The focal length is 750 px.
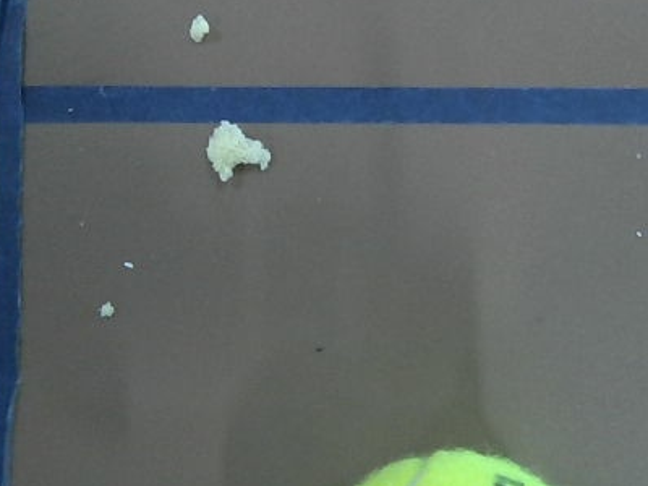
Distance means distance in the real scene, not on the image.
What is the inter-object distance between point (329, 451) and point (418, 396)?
1.10 inches

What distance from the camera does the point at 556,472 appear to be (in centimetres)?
20.1

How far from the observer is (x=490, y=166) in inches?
7.83

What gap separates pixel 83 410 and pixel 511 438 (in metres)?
0.115

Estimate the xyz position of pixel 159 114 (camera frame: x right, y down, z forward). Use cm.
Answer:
(-4.4, -3.5, 20.6)

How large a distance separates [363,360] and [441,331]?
0.073ft

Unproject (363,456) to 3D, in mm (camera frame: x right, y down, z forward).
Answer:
(11, 57, 205)

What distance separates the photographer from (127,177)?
0.207 meters

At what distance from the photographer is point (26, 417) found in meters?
0.211

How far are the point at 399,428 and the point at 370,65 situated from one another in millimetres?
98

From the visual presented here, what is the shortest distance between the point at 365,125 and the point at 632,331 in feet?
0.298

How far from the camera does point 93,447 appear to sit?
0.210 meters

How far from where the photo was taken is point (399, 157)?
20.1cm

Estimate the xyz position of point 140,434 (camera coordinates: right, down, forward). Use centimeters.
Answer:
(-4.9, 5.1, 20.9)

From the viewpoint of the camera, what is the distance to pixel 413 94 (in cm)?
20.0

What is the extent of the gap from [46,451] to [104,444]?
0.62 inches

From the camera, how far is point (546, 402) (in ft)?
0.657

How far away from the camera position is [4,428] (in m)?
0.211
